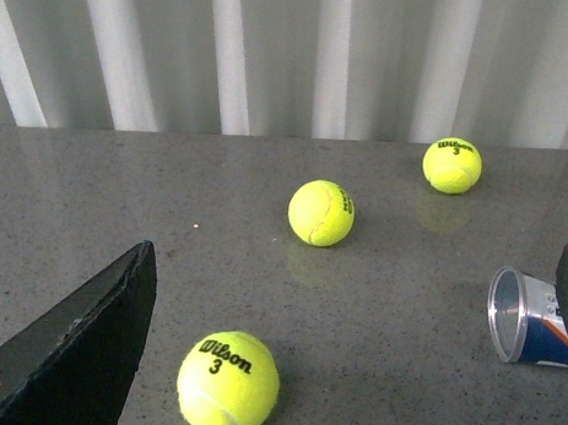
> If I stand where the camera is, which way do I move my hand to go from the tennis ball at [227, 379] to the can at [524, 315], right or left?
Right.
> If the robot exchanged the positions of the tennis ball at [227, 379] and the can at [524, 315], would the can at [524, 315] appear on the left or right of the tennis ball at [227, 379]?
Left.
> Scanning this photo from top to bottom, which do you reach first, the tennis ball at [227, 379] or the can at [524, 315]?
The can.
